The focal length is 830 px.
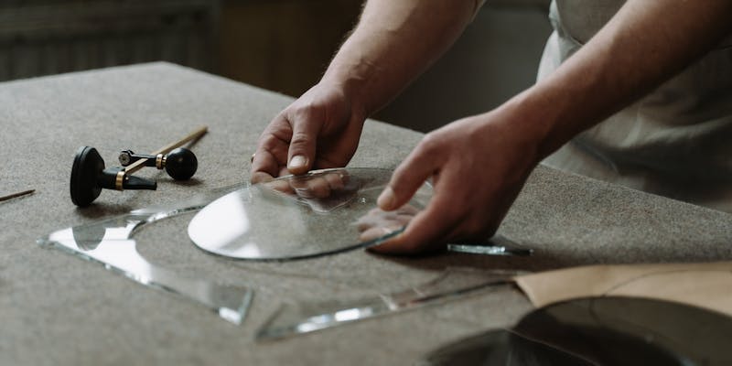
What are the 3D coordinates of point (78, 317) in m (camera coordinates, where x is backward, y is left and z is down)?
(-0.63, 0.22, 0.10)

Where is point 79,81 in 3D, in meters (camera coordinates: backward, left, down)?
(-1.45, 0.50, -0.18)

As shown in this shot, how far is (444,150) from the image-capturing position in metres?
0.73

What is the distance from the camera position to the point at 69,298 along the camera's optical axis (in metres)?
0.66

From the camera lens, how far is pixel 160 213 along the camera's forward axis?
0.83m

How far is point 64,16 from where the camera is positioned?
8.71ft

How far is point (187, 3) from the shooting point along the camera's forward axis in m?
2.92

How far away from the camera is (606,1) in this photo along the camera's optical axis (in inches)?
45.0

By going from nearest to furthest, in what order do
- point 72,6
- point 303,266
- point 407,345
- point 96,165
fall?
point 407,345 → point 303,266 → point 96,165 → point 72,6

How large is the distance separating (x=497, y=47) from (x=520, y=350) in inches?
99.5

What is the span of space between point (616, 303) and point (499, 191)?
0.14m

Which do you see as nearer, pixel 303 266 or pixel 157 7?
pixel 303 266

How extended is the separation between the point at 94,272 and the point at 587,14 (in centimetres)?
78

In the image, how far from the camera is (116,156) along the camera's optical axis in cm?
107

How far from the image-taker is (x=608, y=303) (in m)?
0.66

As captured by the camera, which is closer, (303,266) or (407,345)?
(407,345)

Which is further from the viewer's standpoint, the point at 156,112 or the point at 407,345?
the point at 156,112

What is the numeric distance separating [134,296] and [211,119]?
2.01ft

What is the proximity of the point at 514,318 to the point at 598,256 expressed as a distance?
150mm

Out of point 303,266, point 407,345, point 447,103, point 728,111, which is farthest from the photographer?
point 447,103

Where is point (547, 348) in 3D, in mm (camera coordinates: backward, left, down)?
(-642, -141, 128)

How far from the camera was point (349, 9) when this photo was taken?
11.3 ft

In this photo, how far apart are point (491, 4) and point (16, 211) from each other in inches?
95.5
